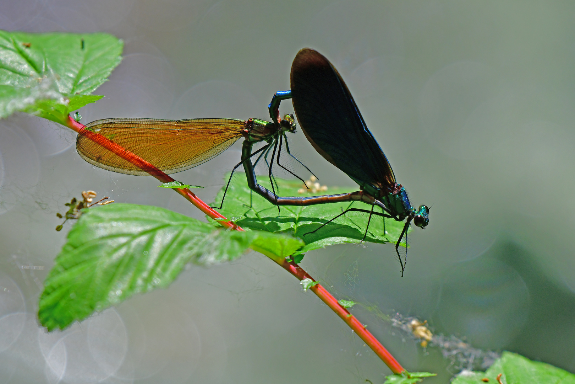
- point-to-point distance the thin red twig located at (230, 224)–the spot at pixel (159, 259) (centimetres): 1.9
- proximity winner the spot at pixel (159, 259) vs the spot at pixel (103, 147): spot at pixel (159, 259)
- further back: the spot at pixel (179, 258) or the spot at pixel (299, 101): spot at pixel (299, 101)
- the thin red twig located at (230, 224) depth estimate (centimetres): 7.0
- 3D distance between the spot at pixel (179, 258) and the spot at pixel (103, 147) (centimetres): 4.3
